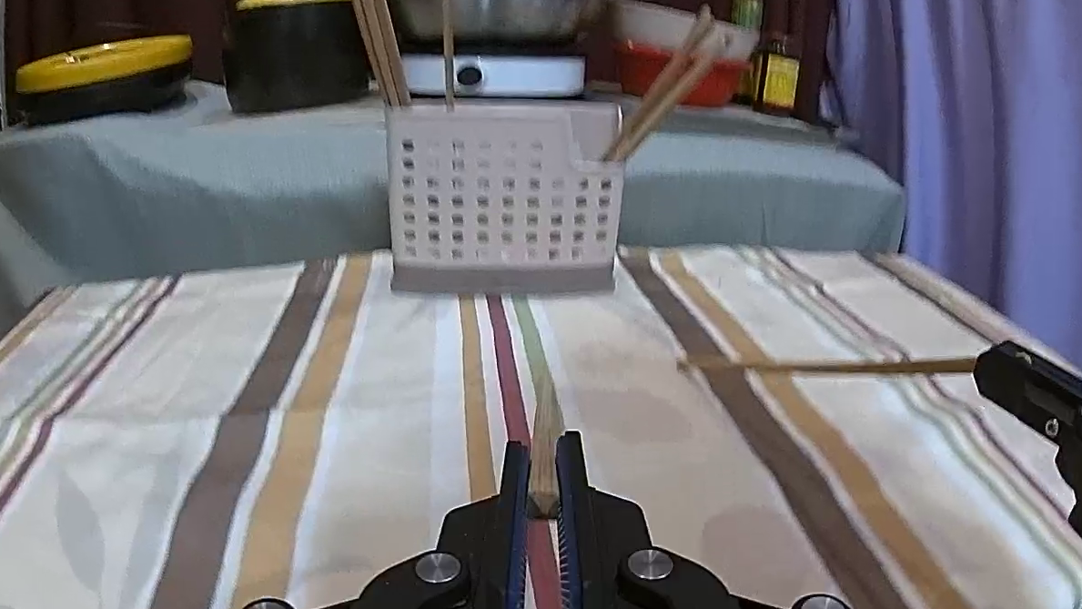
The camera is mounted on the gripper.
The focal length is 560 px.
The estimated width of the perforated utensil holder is 18.0 cm.
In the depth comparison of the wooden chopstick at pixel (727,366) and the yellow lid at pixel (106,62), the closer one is the wooden chopstick.
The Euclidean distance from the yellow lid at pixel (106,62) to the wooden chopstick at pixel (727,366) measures 78.5 cm.
